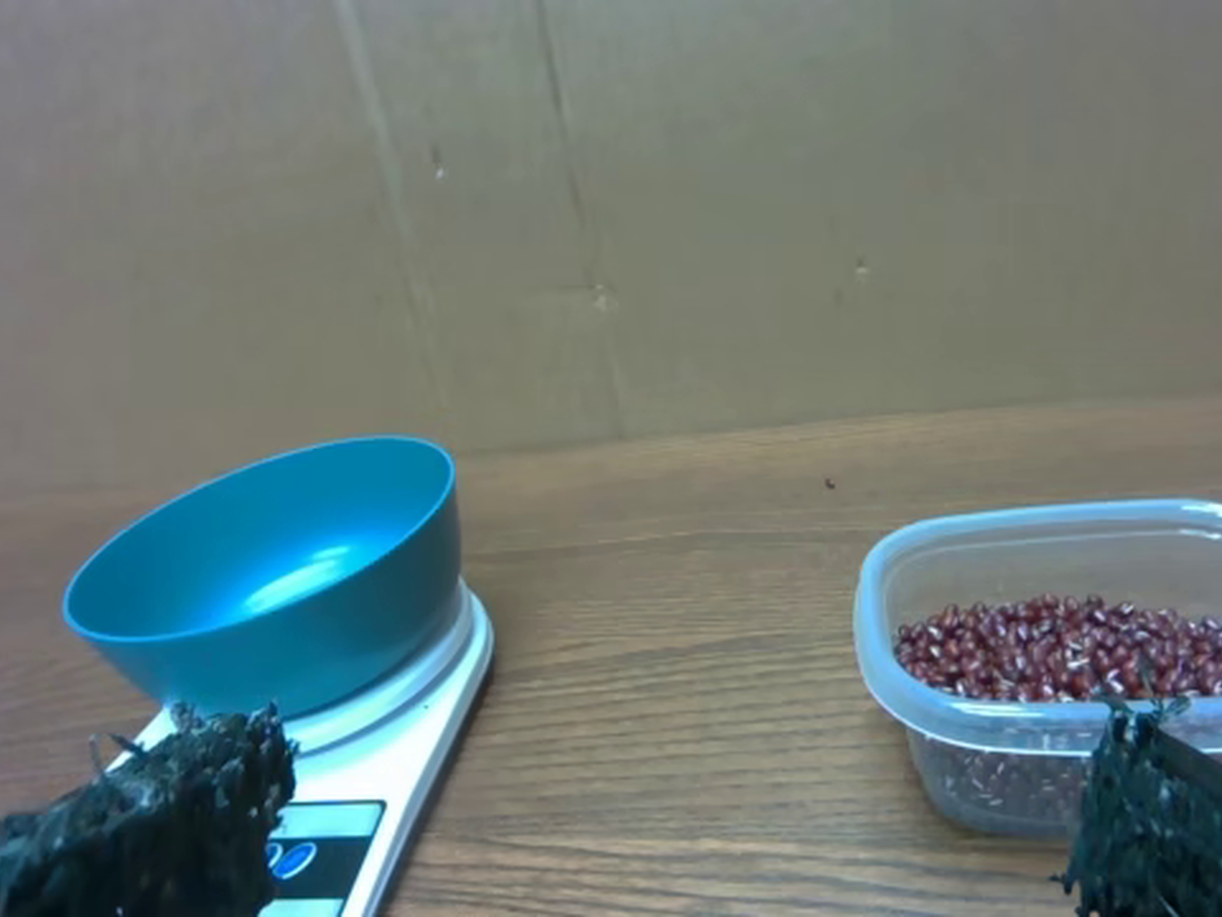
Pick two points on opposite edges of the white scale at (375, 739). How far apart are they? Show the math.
True span ≈ 6.4 cm
Opposite edges: (296, 719), (433, 785)
Span in the image = √((433 − 296)² + (785 − 719)²) = 152 px
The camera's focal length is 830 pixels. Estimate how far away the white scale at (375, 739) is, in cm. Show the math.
Depth = focal length × true span ÷ span in the image = 830 × 6.4 ÷ 152 = 34.9 cm
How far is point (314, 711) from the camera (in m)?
0.340
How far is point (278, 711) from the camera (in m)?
0.327
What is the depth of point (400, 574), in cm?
33.5
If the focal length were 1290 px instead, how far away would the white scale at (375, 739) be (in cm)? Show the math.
Depth = focal length × true span ÷ span in the image = 1290 × 6.4 ÷ 152 = 54.3 cm
